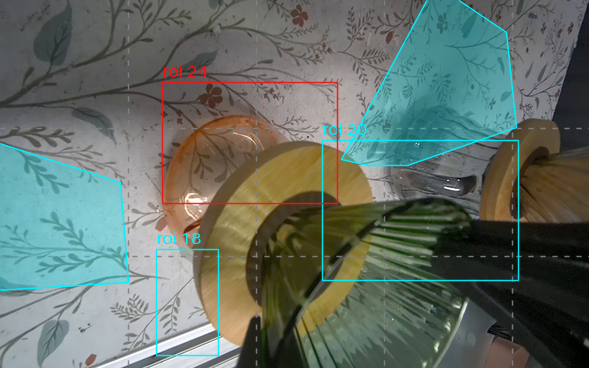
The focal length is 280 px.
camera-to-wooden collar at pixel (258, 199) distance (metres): 0.120
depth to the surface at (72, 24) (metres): 0.136
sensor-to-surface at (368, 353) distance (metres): 0.139
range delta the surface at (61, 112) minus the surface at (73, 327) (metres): -0.037
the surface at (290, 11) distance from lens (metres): 0.204
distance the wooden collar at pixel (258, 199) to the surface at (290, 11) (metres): 0.151
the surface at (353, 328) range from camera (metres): 0.147
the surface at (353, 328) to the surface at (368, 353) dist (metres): 0.012
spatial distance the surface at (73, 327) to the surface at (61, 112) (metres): 0.135
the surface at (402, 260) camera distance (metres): 0.136
